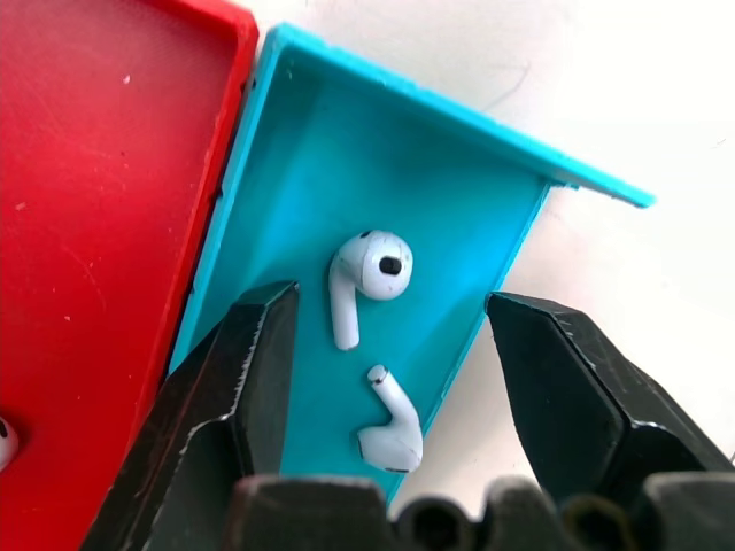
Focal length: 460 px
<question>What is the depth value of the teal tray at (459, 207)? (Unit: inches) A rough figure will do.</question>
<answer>About 4 inches</answer>
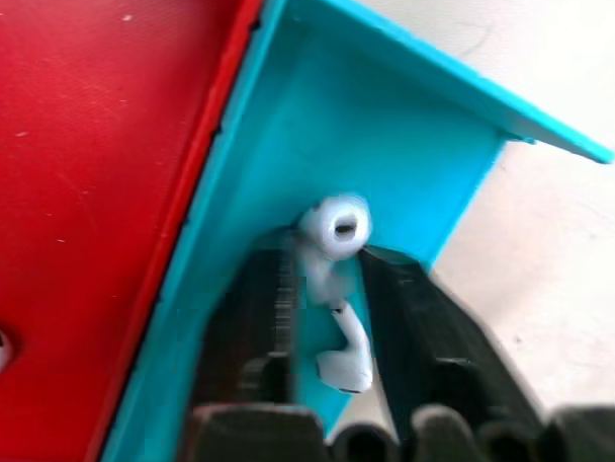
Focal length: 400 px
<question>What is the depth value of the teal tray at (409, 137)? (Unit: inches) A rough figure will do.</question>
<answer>About 4 inches</answer>
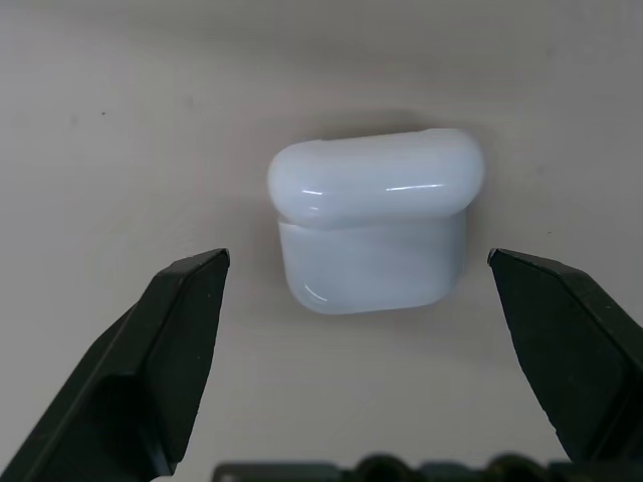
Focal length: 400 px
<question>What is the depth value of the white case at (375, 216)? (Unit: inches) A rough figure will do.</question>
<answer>About 4 inches</answer>
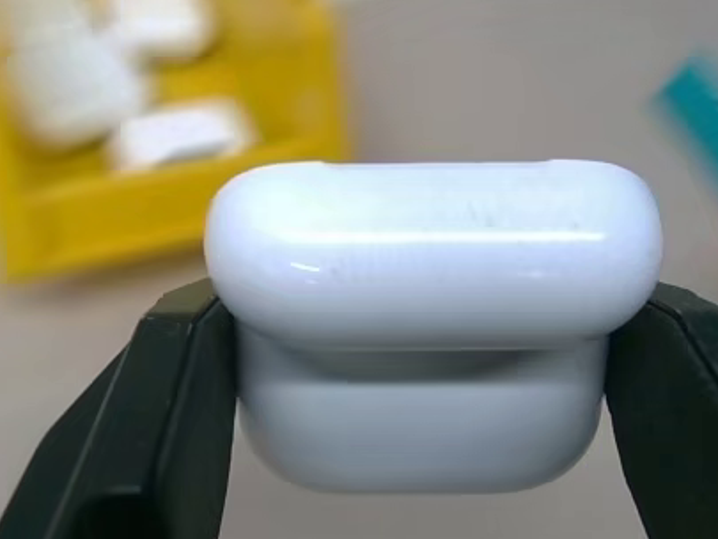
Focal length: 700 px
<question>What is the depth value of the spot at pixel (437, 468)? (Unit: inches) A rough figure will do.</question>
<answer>About 4 inches</answer>
